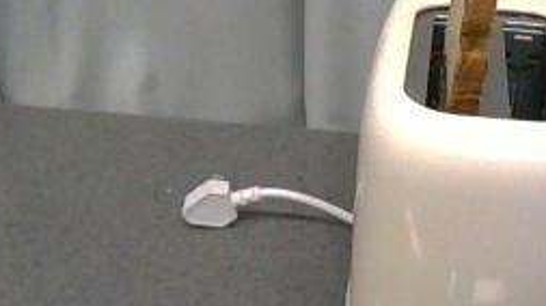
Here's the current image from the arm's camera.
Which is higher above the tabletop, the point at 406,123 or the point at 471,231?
The point at 406,123.
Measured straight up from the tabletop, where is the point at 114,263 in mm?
0 mm.
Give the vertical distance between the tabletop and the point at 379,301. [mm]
60 mm.
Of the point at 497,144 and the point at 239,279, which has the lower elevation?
The point at 239,279.
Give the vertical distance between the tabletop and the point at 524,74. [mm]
133 mm.
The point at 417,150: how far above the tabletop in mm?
154 mm.
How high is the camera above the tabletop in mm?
347 mm.
